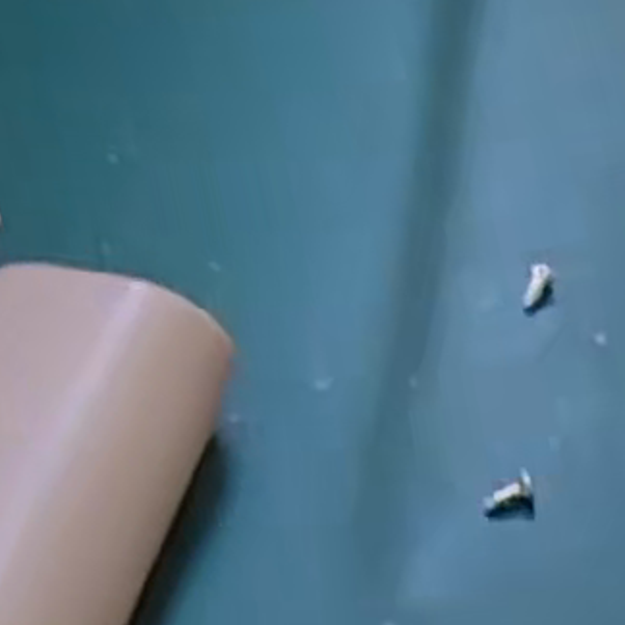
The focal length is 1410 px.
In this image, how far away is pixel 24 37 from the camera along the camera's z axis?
0.825ft

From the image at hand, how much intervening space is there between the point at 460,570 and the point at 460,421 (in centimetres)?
2.2

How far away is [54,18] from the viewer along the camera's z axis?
0.255m

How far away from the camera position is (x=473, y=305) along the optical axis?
0.628 ft

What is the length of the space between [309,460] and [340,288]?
3.2cm

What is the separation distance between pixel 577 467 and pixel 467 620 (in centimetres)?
2.6

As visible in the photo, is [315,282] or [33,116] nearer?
[315,282]

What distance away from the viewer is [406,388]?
0.180 m

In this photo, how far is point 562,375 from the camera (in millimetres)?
181

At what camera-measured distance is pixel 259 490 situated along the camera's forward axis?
17.0 cm

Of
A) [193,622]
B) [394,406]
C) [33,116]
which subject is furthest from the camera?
[33,116]

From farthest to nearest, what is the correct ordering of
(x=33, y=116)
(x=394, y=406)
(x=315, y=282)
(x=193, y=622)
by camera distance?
(x=33, y=116), (x=315, y=282), (x=394, y=406), (x=193, y=622)

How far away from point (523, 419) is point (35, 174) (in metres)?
0.088

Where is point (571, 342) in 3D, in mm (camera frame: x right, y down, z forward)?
(34, 4, 184)

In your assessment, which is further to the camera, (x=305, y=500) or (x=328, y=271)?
(x=328, y=271)

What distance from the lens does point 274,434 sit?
0.177m

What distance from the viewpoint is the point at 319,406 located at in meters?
0.180

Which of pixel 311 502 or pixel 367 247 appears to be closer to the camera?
pixel 311 502

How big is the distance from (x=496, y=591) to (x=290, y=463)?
0.031 metres

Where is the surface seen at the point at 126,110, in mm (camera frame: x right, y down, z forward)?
(-30, -32, 227)

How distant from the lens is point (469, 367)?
7.17 inches

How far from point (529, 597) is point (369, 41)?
11.8 cm

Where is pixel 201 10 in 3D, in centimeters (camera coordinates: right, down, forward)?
(-1.9, -5.3, 24.7)
